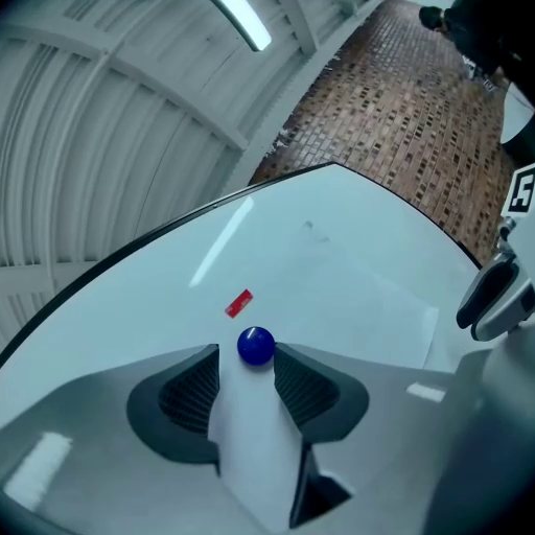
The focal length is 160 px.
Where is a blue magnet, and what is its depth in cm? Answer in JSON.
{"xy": [256, 346], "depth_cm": 10.2}
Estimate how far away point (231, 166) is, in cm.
141.0
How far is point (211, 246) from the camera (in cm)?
16.6
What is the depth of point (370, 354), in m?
0.103
